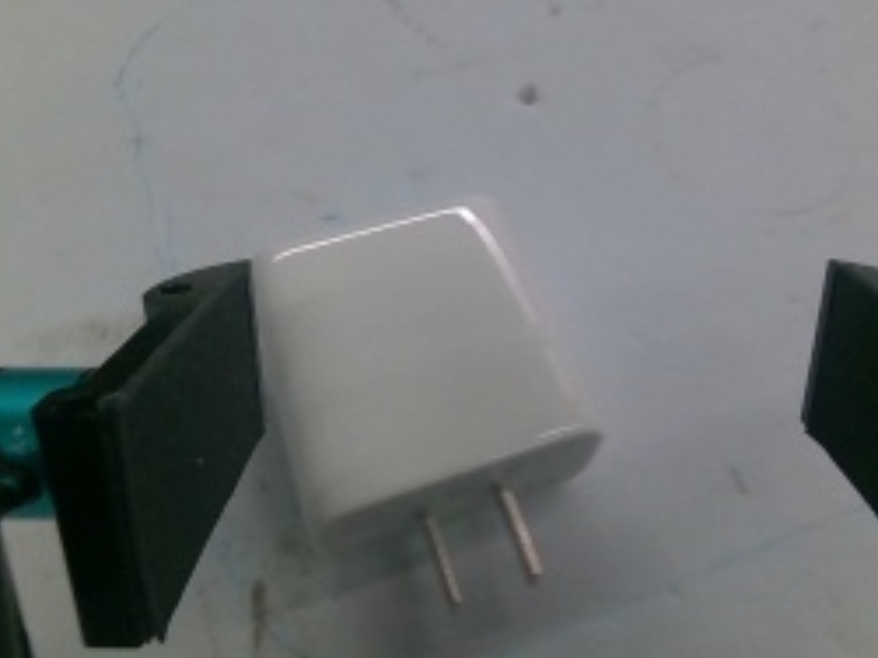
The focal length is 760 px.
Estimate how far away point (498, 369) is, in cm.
11.9
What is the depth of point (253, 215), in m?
0.16
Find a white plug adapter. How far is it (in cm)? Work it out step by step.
Pixel: (425, 400)
Opposite edges: (289, 452), (566, 364)
Span in pixels = √((566 - 289)² + (452 - 364)²) = 291 px
Actual span ≈ 4.5 cm
Depth = focal length · actual span / span in pixels = 760 · 4.5 / 291 = 11.8 cm
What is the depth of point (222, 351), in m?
0.09
